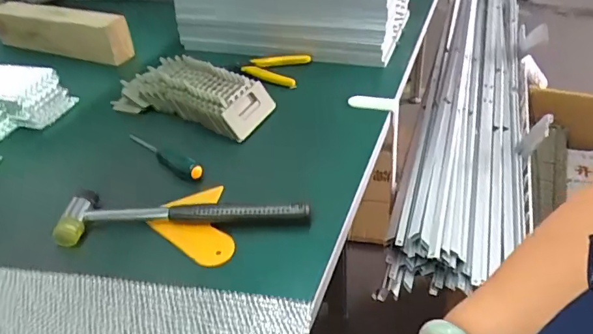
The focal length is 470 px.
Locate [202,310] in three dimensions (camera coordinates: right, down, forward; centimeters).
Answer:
(-7.5, 11.4, 37.4)

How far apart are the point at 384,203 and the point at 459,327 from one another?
1094 mm

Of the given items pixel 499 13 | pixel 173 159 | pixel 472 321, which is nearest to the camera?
pixel 472 321

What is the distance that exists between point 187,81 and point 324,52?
0.689 feet

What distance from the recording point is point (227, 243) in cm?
42.7

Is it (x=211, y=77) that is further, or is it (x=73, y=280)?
(x=211, y=77)

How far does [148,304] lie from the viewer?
1.253 ft

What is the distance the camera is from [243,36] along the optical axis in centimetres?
73.5

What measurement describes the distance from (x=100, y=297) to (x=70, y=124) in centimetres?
33.5

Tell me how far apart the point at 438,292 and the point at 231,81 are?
369 mm

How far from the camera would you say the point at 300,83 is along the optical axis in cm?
65.3

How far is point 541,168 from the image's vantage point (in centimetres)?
87.4

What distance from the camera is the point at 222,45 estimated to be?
767mm

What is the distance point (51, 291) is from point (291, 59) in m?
0.450

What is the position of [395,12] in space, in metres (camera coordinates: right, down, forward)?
(0.151, -0.237, 0.720)

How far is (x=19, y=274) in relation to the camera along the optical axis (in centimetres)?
40.9

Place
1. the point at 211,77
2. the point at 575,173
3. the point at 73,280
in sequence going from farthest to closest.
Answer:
the point at 575,173, the point at 211,77, the point at 73,280

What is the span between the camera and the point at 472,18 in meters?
1.097

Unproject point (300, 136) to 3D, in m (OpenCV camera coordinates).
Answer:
(0.005, -0.040, 0.613)

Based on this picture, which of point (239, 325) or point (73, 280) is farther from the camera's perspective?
point (73, 280)

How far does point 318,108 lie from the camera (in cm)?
61.4

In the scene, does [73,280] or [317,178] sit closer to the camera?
[73,280]

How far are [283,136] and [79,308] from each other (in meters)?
0.320
